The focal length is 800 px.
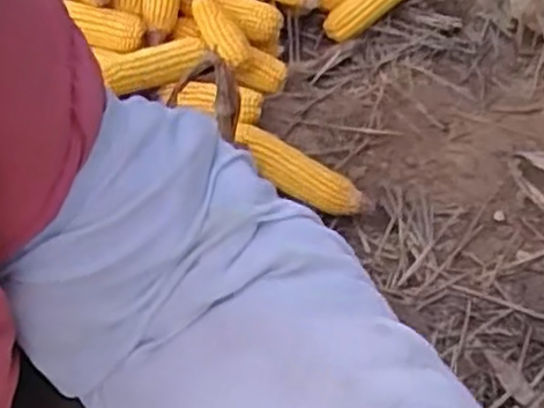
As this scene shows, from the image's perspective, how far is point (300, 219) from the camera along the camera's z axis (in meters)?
0.374

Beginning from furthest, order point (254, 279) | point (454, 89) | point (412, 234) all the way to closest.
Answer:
1. point (454, 89)
2. point (412, 234)
3. point (254, 279)

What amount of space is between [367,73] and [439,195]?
0.218 metres

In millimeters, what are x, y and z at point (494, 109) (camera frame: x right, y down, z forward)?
(313, -134, 1169)

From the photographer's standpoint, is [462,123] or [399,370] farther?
[462,123]

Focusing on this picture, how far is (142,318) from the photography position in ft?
1.113

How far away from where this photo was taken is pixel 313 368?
32.2 centimetres

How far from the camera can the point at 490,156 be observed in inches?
43.98

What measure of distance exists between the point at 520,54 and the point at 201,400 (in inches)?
39.84

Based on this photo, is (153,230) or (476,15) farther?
(476,15)

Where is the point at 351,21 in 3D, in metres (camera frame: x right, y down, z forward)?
(0.117, -0.271, 1.202)

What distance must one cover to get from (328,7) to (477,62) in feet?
0.776

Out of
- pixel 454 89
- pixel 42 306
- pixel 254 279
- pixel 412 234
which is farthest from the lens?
pixel 454 89

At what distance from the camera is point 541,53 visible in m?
1.206

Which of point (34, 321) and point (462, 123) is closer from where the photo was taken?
point (34, 321)

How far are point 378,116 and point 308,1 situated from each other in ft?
0.620

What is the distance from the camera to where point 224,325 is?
1.111 ft

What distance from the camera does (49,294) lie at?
312mm

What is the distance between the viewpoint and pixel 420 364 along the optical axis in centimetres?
33.6

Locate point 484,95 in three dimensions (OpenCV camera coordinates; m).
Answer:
(0.297, -0.153, 1.162)

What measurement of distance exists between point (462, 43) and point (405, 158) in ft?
0.752

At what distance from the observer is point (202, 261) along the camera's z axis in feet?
1.118
